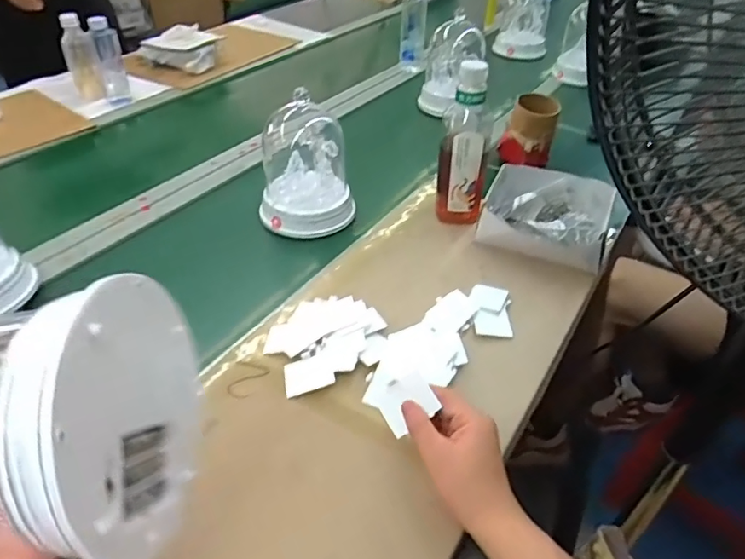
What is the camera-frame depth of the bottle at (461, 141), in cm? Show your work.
Edge pixels: (477, 59), (453, 223)
Physical span parallel to the image plane ≈ 25.5 cm
Span in the image = √((477 − 453)² + (223 − 59)²) = 166 px
Focal length ≈ 540 px
Distance = focal length × physical span / span in the image = 540 × 25.5 / 166 = 83.0 cm
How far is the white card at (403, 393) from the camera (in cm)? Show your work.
Edge pixels: (383, 417), (431, 388)
Physical span parallel to the image plane ≈ 5.5 cm
Span in the image = √((431 − 383)² + (417 − 388)²) = 56 px
Distance = focal length × physical span / span in the image = 540 × 5.5 / 56 = 53.0 cm
